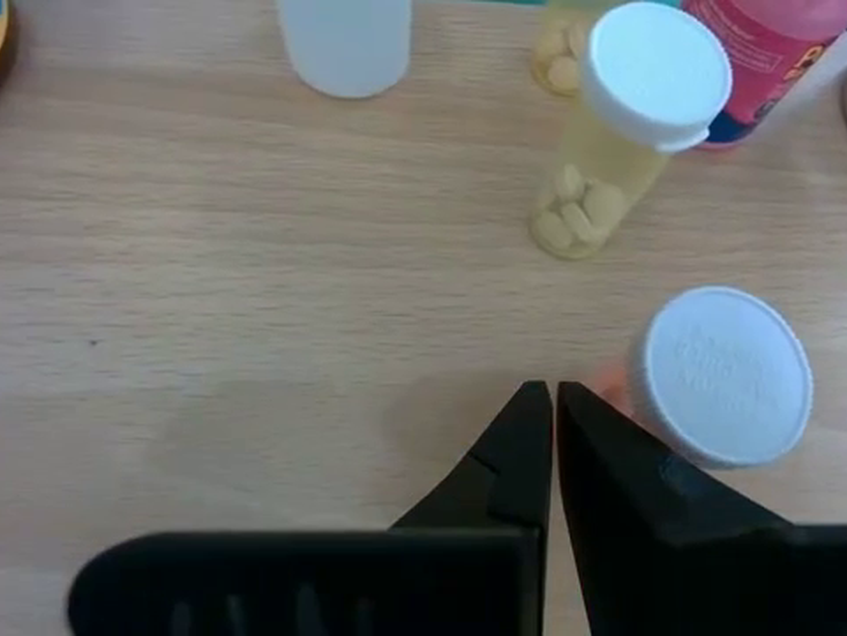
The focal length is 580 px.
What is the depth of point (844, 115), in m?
0.187
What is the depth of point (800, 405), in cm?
8.1
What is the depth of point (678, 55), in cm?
9.9
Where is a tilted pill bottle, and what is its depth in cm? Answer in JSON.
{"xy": [629, 122], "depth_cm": 9.6}
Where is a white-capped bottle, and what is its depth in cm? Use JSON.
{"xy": [724, 375], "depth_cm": 8.1}
